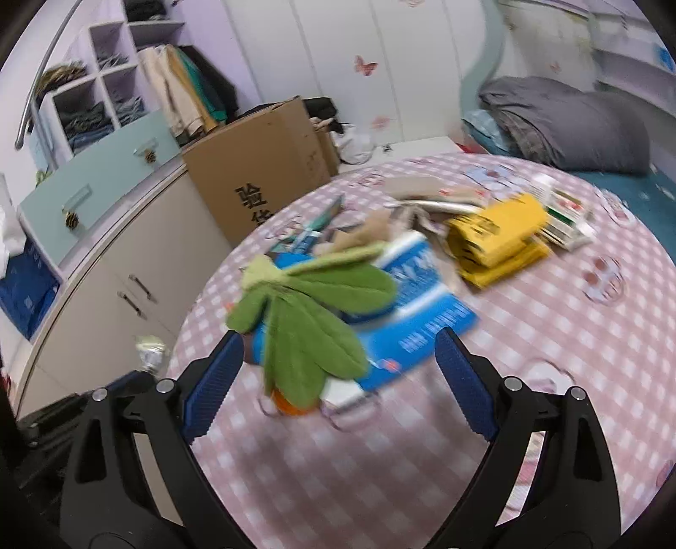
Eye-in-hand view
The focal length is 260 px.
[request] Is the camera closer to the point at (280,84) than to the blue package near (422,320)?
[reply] No.
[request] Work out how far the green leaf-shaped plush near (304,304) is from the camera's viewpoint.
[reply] 6.2in.
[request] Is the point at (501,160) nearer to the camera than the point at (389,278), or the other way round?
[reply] The point at (389,278).
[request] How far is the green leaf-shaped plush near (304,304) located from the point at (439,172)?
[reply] 11.4in.
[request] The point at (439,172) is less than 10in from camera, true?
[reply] No.
